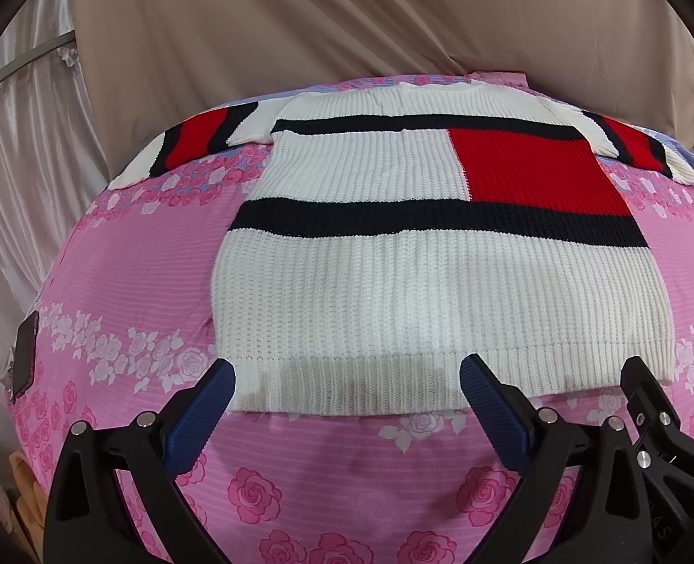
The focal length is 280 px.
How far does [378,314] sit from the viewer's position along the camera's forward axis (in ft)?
0.584

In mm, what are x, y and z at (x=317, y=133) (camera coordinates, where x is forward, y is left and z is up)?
(326, 38, 190)

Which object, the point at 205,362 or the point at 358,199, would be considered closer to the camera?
the point at 205,362

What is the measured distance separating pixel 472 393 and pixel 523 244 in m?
0.151

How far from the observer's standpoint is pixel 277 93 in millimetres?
474

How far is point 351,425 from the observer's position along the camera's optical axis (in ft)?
0.488

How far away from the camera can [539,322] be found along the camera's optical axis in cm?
15.7

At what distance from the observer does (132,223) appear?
0.321 metres

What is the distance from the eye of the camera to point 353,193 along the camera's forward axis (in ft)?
0.819

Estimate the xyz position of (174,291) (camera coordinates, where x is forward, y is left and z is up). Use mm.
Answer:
(228, 161, -9)

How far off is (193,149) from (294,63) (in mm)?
285

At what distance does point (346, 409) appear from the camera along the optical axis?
15.2 cm

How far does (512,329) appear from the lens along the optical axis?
0.159m

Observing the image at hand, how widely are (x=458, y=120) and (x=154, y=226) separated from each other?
0.429 meters

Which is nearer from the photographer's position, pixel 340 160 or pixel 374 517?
pixel 374 517

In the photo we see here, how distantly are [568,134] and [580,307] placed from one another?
302mm

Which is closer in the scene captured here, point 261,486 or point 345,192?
point 261,486
